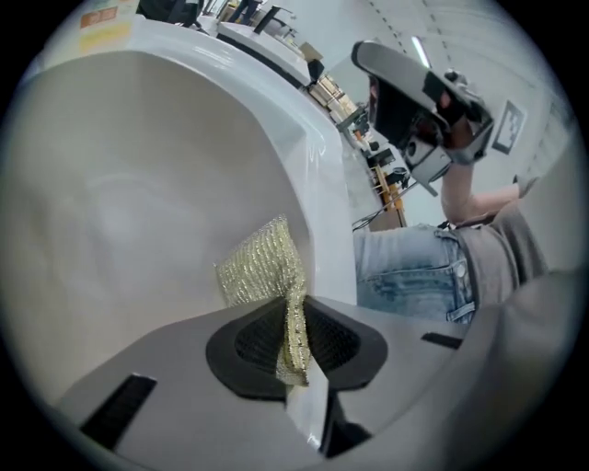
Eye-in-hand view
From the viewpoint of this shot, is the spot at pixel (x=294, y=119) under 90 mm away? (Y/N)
N
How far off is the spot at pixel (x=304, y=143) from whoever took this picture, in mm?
Estimated at 194 mm.
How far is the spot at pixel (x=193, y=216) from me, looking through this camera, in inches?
That's 5.0 in.
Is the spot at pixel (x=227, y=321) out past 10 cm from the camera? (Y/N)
N
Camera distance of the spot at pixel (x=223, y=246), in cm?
Estimated at 13.7 cm.
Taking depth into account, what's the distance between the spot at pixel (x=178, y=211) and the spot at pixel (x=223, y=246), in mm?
Roughly 60 mm in a straight line.
